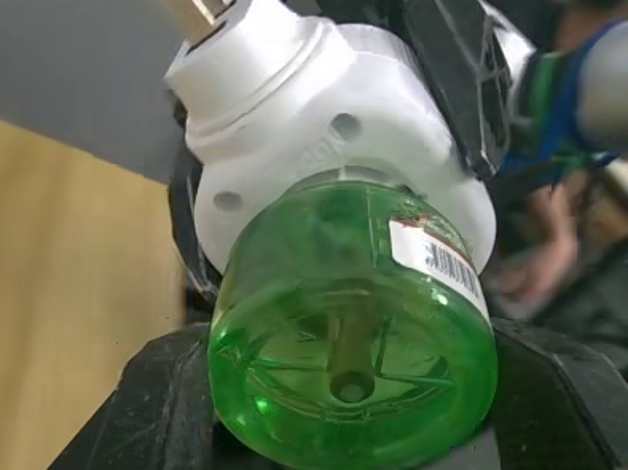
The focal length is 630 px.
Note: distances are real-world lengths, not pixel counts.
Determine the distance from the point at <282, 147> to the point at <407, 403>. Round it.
5 centimeters.
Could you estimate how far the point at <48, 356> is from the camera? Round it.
41 centimeters.
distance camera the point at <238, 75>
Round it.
11 centimeters.
